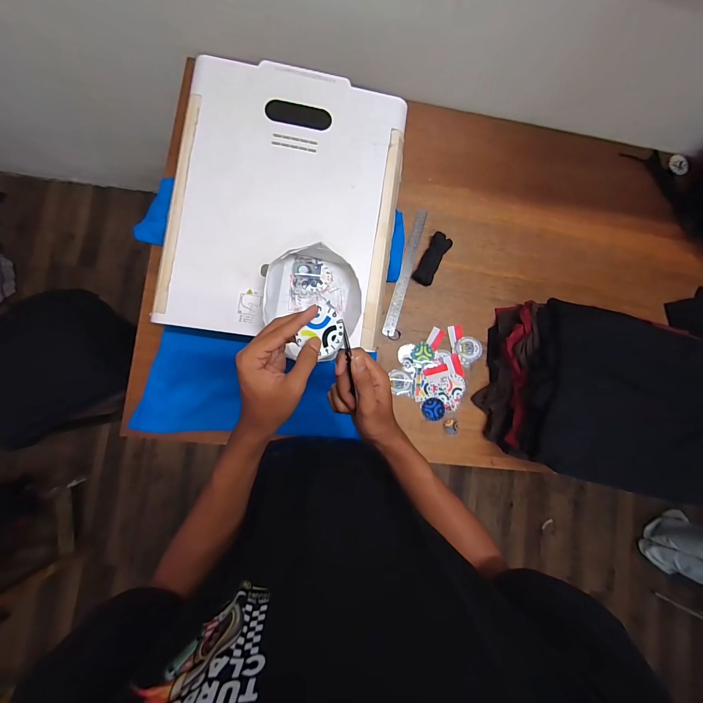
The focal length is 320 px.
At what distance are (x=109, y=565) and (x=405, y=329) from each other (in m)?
1.59

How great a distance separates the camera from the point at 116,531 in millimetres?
1375

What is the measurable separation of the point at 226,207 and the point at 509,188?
0.71 m

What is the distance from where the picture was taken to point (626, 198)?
0.82 m

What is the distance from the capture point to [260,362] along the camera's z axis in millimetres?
337

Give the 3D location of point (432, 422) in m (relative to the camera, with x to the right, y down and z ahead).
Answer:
(0.194, 0.170, 0.764)

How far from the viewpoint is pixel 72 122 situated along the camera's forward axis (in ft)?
4.52

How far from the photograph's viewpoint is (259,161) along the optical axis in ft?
1.93

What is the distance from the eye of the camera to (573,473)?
618 mm

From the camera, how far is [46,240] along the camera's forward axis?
144.2 centimetres

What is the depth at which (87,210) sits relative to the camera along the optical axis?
1.50 m

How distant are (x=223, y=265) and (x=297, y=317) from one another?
30.9cm

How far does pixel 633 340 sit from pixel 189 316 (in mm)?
953

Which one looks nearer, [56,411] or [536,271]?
[536,271]

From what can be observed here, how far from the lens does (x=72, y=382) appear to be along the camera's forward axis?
1011 millimetres

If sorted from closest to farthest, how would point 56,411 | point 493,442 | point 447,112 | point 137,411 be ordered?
point 137,411 < point 493,442 < point 447,112 < point 56,411

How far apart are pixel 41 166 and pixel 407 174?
5.582 feet

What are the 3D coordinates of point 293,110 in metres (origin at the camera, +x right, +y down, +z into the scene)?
(-0.109, -0.452, 0.601)

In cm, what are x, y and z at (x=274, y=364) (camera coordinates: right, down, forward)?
(-9.0, 1.5, 37.5)

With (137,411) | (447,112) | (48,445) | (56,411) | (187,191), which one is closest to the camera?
(187,191)

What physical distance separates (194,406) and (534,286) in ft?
2.77

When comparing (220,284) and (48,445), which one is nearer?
(220,284)

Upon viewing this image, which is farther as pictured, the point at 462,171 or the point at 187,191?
the point at 462,171
